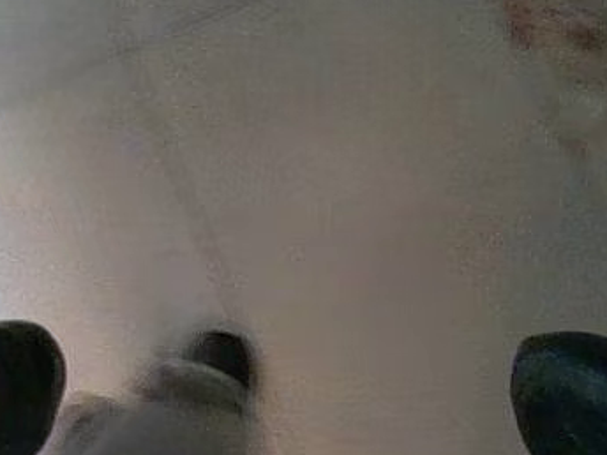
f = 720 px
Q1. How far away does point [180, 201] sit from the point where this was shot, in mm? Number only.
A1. 618

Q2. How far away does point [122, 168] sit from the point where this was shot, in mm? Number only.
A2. 615

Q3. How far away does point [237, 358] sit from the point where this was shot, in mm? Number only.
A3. 596

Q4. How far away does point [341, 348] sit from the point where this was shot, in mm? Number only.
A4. 624

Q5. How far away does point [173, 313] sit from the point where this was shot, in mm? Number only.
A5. 611

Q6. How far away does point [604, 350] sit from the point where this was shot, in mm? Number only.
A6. 91

